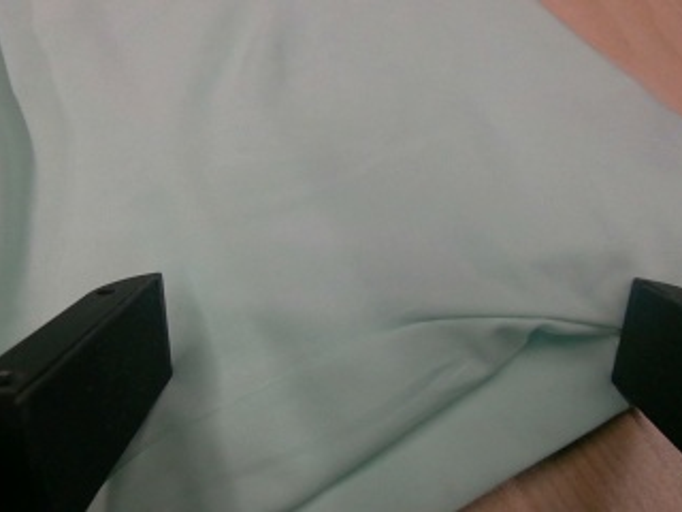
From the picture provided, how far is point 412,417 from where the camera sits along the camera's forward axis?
79 millimetres

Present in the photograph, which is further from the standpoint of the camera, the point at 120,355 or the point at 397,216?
the point at 397,216

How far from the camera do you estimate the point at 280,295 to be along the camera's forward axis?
3.48 inches

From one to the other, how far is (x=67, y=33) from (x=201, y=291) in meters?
0.11

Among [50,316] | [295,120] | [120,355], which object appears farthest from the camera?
[295,120]

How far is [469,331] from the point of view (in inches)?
3.31

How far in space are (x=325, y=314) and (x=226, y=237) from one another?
0.086 feet

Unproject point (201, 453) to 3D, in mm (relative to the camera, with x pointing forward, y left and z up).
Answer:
(77, 23, -33)

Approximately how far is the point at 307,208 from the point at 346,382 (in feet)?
0.12

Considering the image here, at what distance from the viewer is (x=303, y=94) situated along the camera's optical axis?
5.06 inches

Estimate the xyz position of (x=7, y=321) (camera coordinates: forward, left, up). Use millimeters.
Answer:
(89, 64, -12)

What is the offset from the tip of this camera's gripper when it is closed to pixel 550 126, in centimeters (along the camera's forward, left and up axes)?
(0.3, -4.3, 3.9)

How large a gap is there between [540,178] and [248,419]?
7.6 centimetres

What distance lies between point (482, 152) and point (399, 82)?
0.133ft

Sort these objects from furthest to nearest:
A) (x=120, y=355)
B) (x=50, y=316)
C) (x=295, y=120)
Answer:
(x=295, y=120), (x=50, y=316), (x=120, y=355)

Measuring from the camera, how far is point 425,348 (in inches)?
3.25

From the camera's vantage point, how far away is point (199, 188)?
0.10 m

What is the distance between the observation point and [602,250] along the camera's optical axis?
0.09 metres

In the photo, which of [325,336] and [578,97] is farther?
[578,97]

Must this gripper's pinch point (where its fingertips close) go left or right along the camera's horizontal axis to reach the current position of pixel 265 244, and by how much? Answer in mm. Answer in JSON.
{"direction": "left", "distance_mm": 25}

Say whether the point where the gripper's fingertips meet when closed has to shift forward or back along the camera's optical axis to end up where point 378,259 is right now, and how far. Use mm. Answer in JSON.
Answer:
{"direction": "back", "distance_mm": 21}

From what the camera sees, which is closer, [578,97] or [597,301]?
[597,301]

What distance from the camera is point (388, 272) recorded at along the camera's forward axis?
3.54 inches

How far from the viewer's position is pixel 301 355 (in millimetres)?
83

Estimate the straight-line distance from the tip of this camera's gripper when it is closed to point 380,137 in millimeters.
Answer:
37

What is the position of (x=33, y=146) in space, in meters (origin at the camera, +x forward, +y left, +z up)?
(0.123, 0.082, 0.029)

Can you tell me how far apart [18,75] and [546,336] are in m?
0.16
